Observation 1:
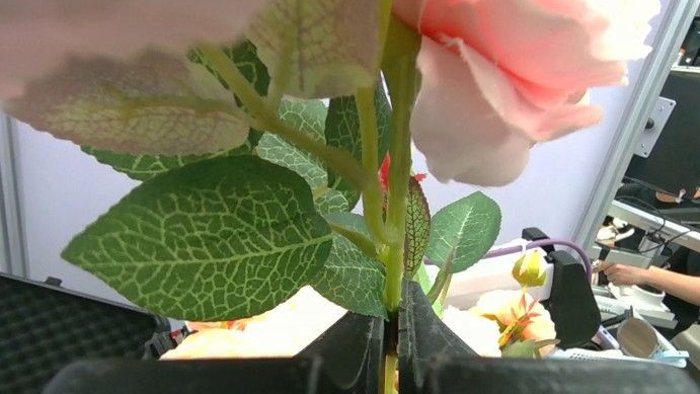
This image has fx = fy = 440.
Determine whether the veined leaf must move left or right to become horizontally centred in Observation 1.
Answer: right
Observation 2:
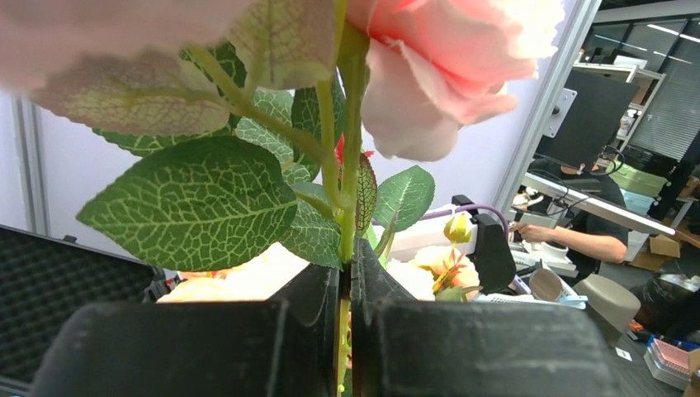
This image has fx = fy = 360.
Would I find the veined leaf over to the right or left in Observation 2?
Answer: left
